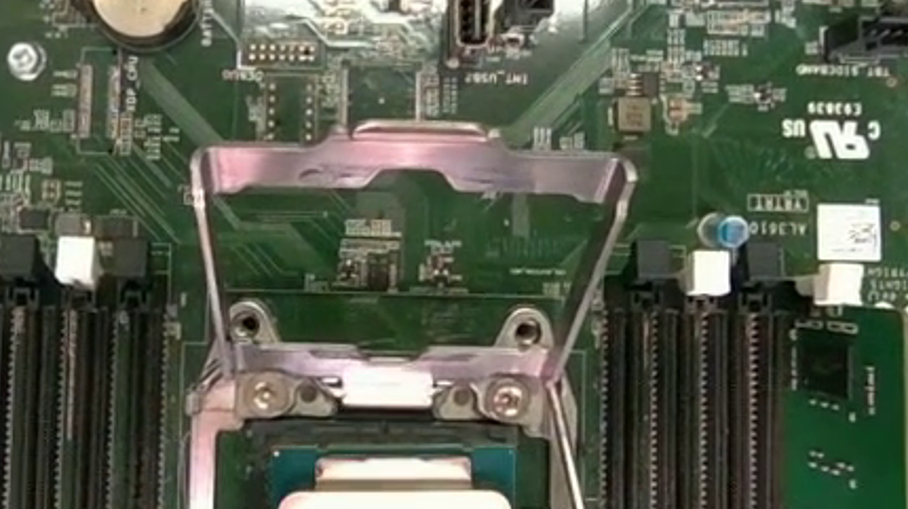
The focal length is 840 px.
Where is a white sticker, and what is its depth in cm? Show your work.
Position in the image: (847, 224)
Endpoints: (818, 232), (879, 232)
Size in pixels = 879 - 818 = 61 px
Actual size ≈ 1.3 cm
Distance = focal length × actual size / size in pixels = 840 × 1.3 / 61 = 17.9 cm
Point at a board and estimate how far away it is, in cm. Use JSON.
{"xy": [702, 45], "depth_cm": 17.2}
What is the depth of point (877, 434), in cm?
14.0
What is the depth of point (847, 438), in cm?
14.5
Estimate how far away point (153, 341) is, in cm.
16.3
